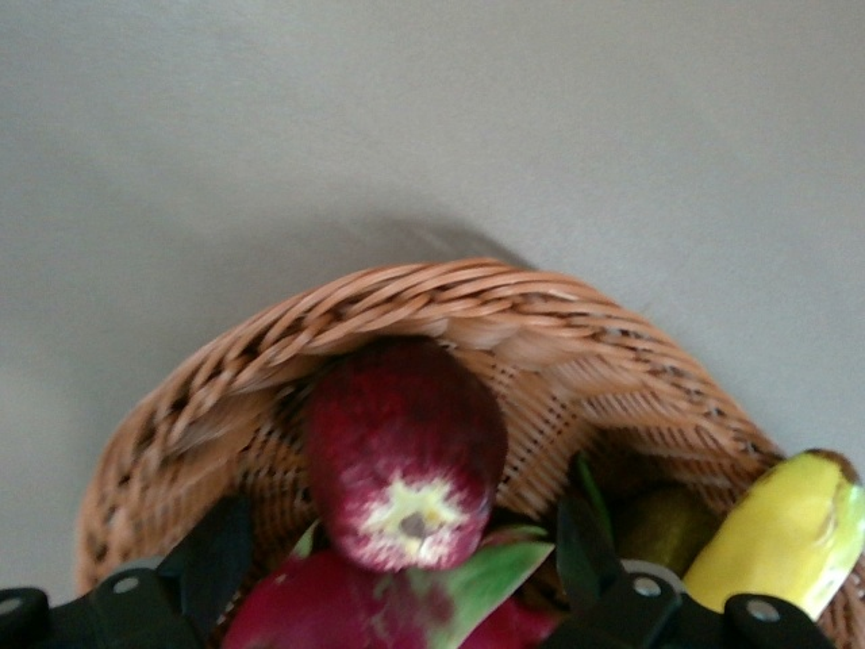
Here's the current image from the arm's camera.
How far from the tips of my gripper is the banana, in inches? 4.8 in
